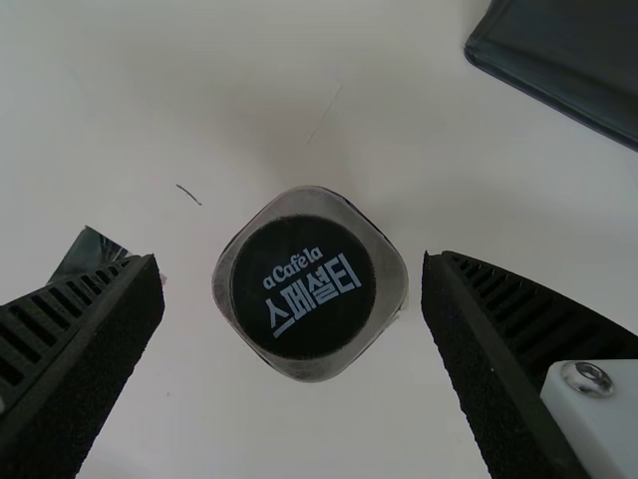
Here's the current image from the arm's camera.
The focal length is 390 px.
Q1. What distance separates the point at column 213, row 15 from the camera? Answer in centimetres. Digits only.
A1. 28.2

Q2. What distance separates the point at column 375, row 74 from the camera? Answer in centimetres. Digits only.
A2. 27.7

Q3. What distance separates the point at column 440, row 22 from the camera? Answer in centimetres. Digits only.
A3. 28.0

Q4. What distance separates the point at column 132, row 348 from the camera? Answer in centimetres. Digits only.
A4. 9.8

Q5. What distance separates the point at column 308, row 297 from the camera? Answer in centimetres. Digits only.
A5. 10.1

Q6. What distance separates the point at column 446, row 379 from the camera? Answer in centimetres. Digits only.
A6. 25.7

